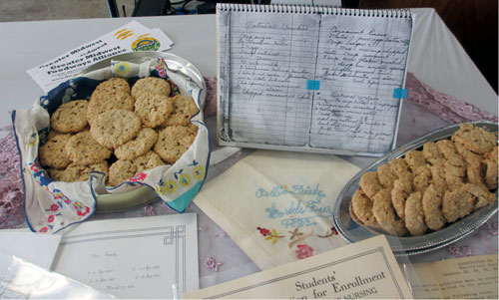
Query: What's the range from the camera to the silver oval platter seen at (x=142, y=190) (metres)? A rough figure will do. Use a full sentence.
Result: Measured from the camera, the silver oval platter seen at (x=142, y=190) is 0.71 metres away.
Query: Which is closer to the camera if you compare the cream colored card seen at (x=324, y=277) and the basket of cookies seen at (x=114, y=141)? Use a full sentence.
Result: Between the cream colored card seen at (x=324, y=277) and the basket of cookies seen at (x=114, y=141), the one that comes first in depth is the cream colored card.
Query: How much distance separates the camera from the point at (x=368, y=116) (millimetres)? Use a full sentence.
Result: The z-distance from the camera to the point at (x=368, y=116) is 777 millimetres.
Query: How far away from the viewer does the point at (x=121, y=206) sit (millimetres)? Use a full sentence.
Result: In this image, the depth of the point at (x=121, y=206) is roughly 723 millimetres.
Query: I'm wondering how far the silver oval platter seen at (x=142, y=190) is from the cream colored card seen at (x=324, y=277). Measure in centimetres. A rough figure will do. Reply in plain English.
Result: Straight-line distance, the cream colored card seen at (x=324, y=277) to the silver oval platter seen at (x=142, y=190): 26 centimetres.
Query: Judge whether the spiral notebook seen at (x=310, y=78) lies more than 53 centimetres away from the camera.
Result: yes
